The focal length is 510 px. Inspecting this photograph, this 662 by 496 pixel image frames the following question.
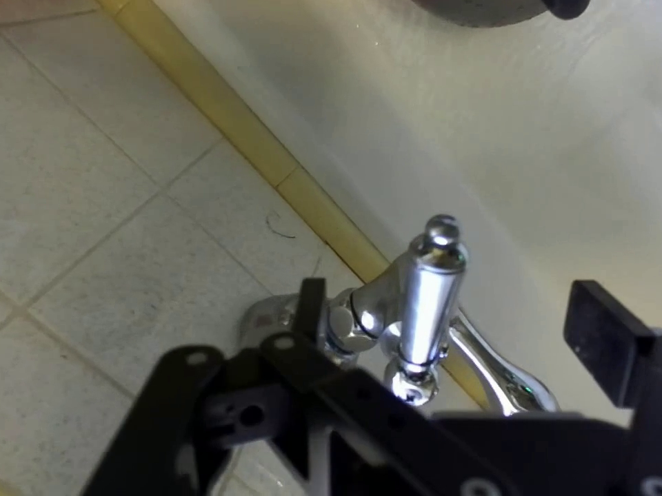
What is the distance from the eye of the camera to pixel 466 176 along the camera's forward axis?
51.4 centimetres

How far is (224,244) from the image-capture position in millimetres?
303

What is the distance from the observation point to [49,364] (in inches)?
7.56

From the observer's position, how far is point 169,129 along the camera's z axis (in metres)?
0.32

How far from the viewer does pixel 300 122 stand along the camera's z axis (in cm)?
37.8

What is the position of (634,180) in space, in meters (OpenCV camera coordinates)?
(0.301, -0.067, 0.490)

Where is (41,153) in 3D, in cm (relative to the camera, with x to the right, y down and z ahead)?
(-13.3, -4.3, 23.8)

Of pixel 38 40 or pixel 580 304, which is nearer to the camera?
pixel 580 304

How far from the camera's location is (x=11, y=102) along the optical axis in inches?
9.47

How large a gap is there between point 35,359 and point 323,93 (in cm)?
33.1

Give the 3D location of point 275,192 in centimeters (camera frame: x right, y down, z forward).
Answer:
(-4.1, -4.1, 37.9)

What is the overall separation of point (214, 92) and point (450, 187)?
0.871 feet

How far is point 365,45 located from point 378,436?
44.4 centimetres

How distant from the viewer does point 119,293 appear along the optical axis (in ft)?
0.76

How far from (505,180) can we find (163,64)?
0.34 m

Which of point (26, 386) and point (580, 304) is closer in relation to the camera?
point (580, 304)

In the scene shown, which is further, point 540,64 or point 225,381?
point 540,64

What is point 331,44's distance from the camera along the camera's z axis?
463mm

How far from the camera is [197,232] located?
29.1cm

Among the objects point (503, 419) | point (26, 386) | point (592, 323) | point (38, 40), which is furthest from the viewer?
point (38, 40)

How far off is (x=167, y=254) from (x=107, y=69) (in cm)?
12.5

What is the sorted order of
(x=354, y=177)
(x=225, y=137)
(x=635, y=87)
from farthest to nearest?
1. (x=635, y=87)
2. (x=354, y=177)
3. (x=225, y=137)

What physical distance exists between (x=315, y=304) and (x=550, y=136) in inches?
16.72
